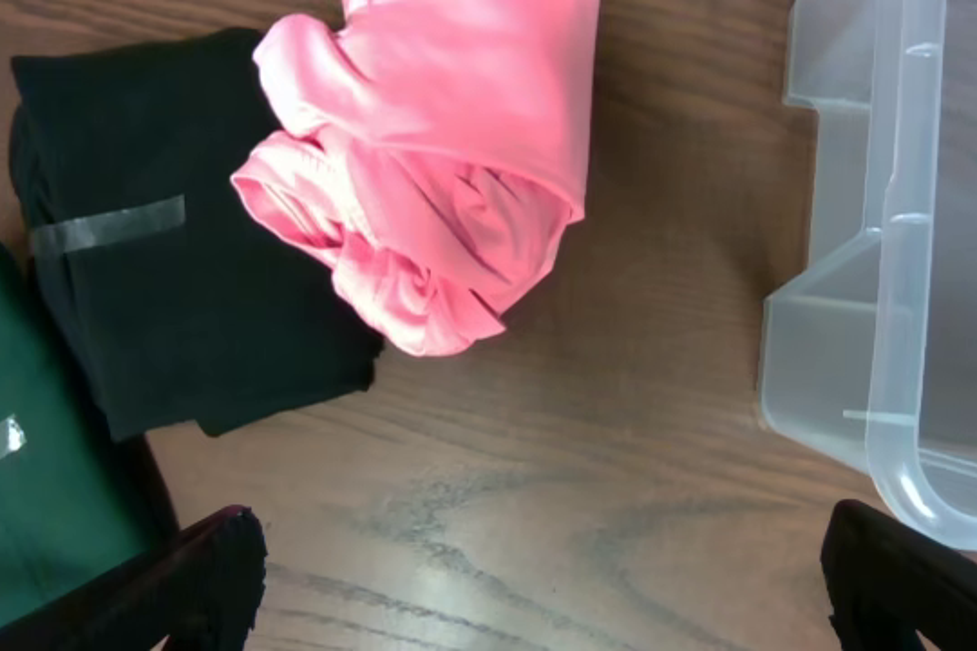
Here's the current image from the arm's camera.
Prompt: Which way, and how far, should the hand shift sideways to be centered on the pink cloth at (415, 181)? No need to be exact. Reply in plain English.
Response: Should be 5 cm left.

Prompt: Quick one: lateral offset from the jaws to the black garment at (219, 340)? No need to be exact. Reply in plain English.
Response: 13 cm left or so.

Prompt: After going 30 cm forward, am I still short of the black garment at (219, 340)? Yes or no?
Response: No.

Prompt: how far do I still have to push forward to be even with the pink cloth
No need to be exact. Reply in plain English.
Response: Approximately 18 cm.

